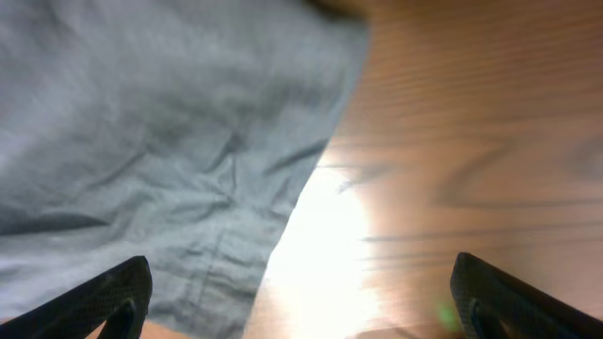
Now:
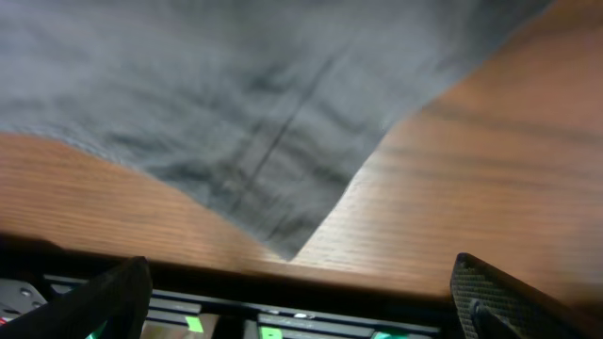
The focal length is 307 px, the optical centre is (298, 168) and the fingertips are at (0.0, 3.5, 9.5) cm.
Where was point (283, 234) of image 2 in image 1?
[224, 336]
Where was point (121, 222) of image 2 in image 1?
out of view
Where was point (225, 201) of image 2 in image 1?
[185, 324]
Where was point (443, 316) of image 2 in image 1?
out of view
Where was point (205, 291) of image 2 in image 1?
out of view
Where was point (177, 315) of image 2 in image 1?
out of view
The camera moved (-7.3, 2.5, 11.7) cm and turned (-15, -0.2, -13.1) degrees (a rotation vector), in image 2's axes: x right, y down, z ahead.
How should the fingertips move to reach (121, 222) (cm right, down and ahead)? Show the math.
Same point in image 1: out of view, so can't triangulate
Depth by eye ≈ 21.6 cm
Right of the camera ≈ -12.6 cm
Down from the camera ≈ 3.9 cm
Offset = (right, down, depth) - fingertips = (-12.6, 3.9, 21.6) - (0.0, 3.5, 9.5) = (-12.6, 0.4, 12.1) cm
If I closed now, would that point be between the fingertips? no
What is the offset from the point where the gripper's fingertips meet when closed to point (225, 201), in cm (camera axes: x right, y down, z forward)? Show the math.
Same point in image 1: (185, 324)
Lens distortion: too large to triangulate
Depth by eye ≈ 18.8 cm
Right of the camera = (x - centre x) · depth / focal length = (225 - 298) · 18.8 / 307 = -4.5 cm
Down from the camera = (y - centre y) · depth / focal length = (201 - 168) · 18.8 / 307 = 2.0 cm
Offset = (right, down, depth) - fingertips = (-4.5, 2.0, 18.8) - (0.0, 3.5, 9.5) = (-4.5, -1.5, 9.3) cm
If I closed now, would that point be between the fingertips? no
